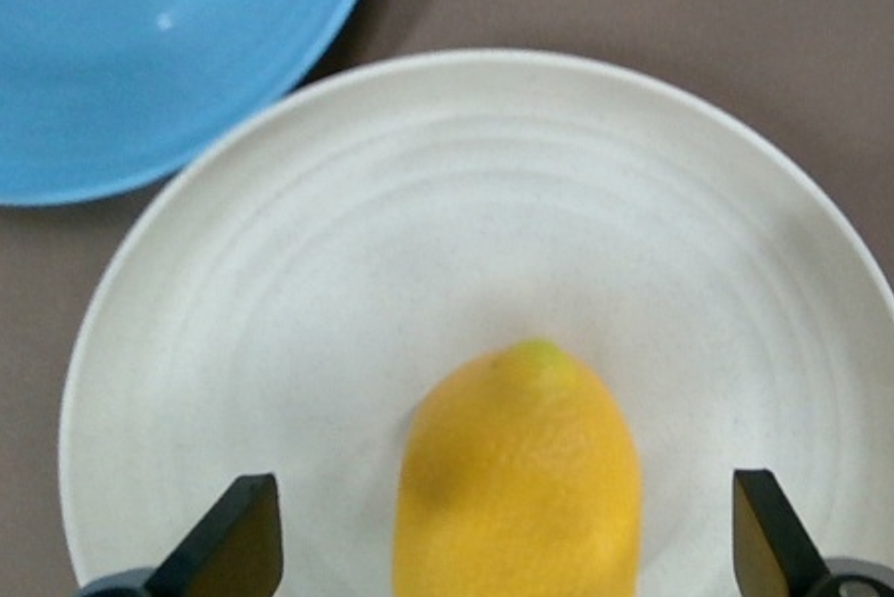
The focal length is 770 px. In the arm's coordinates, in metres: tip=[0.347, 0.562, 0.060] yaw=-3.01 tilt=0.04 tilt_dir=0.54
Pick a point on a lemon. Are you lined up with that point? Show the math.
Lemon: pixel (520, 478)
Spot straight below the gripper: (512, 456)
Gap right in the picture: about 0.002 m
Gap up in the picture: about -0.004 m
Picture right, in the arm's axes = (cos(yaw), sin(yaw)) = (cos(-3.01), sin(-3.01)) = (-0.991, -0.131)
Picture up, in the arm's axes = (-sin(yaw), cos(yaw)) = (0.131, -0.991)
Move = gap right * picture right + gap up * picture up = 0.002 * (-0.991, -0.131) + (-0.004) * (0.131, -0.991) = (-0.003, 0.004) m
New position = tip + move = (0.347, 0.562) + (-0.003, 0.004) = (0.344, 0.566) m
Length of the move = sqrt((-0.003)^2 + 0.004^2) = 0.005 m
Lined up (within 0.02 m)? 0.005 < 0.02, so yes
